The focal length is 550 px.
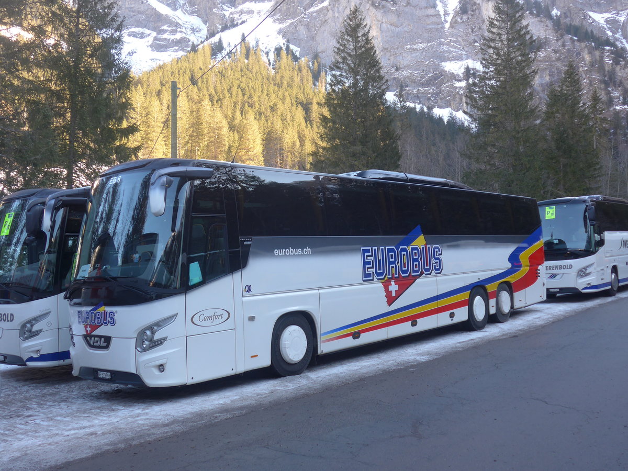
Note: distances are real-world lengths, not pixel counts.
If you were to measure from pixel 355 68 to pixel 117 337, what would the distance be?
31.6 meters

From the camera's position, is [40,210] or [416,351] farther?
[416,351]

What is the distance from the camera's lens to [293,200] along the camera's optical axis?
862 cm

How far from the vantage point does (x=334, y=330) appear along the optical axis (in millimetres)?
9047

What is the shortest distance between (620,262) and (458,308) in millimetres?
10281

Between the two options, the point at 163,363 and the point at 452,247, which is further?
the point at 452,247

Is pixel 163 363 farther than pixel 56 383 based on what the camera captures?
No

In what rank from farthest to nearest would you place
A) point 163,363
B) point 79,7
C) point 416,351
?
point 79,7 > point 416,351 > point 163,363

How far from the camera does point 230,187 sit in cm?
771

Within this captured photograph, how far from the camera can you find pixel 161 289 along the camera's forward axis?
269 inches

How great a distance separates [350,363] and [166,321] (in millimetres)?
3729

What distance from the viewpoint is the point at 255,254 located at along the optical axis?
7895 millimetres

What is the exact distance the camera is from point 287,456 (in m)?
5.02

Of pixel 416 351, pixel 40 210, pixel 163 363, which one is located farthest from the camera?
pixel 416 351

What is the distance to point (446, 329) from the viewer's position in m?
12.9

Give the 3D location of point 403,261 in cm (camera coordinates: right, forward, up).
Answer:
(172, 1060, -51)

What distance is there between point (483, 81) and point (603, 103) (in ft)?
65.2

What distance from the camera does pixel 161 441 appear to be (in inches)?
218

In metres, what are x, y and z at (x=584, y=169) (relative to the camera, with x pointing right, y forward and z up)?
(19.69, 40.19, 4.78)

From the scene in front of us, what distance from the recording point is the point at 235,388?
7.94m

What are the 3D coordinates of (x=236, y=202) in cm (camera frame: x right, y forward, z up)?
(-108, 773, 46)

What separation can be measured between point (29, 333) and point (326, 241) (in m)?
4.81

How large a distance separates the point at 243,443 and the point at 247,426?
1.86ft
